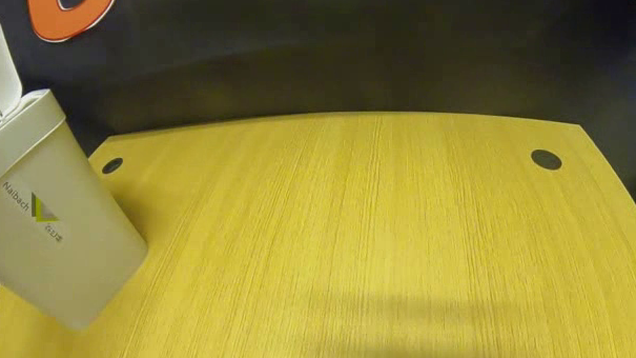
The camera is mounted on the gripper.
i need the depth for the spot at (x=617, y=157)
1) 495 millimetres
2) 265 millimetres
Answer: 1
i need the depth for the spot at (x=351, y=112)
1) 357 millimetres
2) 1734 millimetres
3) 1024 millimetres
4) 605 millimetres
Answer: 4
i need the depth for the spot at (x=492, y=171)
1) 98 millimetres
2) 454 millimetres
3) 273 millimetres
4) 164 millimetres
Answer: 2
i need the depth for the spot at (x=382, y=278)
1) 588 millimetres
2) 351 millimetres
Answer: 2
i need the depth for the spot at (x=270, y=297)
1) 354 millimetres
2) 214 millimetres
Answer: 1
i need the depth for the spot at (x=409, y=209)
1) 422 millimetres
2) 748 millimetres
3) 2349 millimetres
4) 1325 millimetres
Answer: 1
